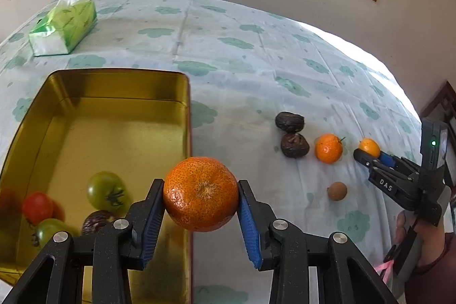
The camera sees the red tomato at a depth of 5.3 inches.
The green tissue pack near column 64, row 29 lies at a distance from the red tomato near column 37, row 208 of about 11.3 inches.
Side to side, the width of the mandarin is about 1.5 inches.
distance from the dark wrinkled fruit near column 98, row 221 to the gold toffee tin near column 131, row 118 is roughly 5.1 inches
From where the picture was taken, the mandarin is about 3.8 inches away.
